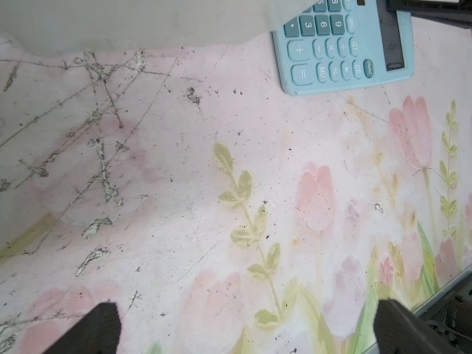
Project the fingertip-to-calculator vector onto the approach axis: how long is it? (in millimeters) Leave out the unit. 226
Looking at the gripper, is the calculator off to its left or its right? right
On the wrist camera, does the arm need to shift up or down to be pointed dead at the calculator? up
